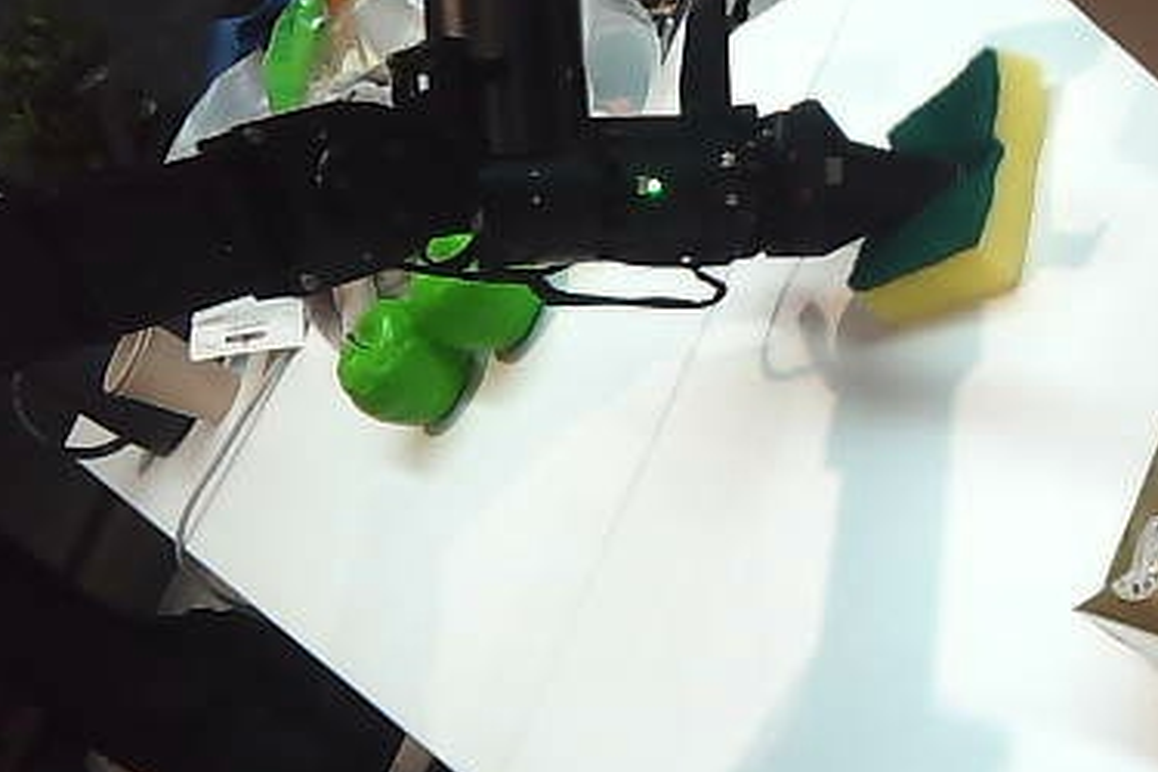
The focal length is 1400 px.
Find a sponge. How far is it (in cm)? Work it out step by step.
Pixel: (955, 254)
Endpoints: (923, 319), (997, 55)
Size in pixels = sqrt((997 - 923)^2 + (319 - 55)^2) = 274 px
Actual size ≈ 11.0 cm
Distance = focal length * actual size / size in pixels = 1400 * 11.0 / 274 = 56.2 cm
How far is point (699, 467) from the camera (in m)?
0.683
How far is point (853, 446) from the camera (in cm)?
59.9
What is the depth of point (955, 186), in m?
0.569
